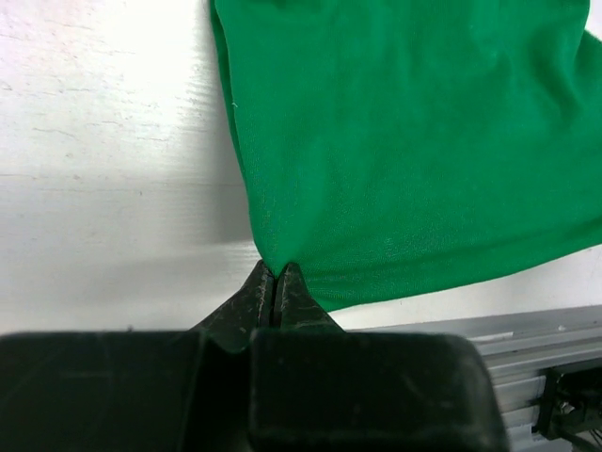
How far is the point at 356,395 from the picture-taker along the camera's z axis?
1.23 inches

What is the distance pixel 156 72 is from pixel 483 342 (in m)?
0.30

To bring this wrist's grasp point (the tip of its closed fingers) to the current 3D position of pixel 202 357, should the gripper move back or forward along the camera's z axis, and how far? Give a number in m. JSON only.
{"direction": "back", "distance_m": 0.108}

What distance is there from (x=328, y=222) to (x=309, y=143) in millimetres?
42

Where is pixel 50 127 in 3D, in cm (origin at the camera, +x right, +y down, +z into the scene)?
(-11.3, -4.7, 16.9)

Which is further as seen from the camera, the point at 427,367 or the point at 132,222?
the point at 132,222

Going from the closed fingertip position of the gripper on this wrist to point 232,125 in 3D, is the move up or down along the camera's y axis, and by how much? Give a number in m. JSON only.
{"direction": "up", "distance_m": 0.069}

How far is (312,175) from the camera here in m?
0.19

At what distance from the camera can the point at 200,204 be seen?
7.81 inches

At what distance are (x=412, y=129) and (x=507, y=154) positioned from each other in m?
0.07

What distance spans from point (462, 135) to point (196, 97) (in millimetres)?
158

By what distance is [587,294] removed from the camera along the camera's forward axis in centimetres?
32.1

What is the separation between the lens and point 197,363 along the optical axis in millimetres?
40

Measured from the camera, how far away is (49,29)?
0.16 metres

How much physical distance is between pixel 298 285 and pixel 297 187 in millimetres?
83

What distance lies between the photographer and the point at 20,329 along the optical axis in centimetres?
18.3

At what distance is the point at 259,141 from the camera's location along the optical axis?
0.18 meters

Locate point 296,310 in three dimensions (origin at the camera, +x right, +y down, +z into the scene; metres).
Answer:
(0.001, 0.020, 0.093)

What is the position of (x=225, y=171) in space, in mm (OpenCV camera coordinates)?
(-37, -31, 199)

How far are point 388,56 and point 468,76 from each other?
0.187 feet

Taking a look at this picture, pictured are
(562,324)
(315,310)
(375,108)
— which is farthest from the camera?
(562,324)

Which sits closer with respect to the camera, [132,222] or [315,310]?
[315,310]

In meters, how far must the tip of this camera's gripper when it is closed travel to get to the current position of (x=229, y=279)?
0.07

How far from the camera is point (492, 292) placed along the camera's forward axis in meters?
0.28

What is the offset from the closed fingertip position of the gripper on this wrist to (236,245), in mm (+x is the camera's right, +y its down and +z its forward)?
(-27, -8, 60)

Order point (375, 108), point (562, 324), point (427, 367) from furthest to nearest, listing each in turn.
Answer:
point (562, 324) > point (375, 108) > point (427, 367)

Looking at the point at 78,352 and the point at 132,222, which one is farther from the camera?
the point at 132,222
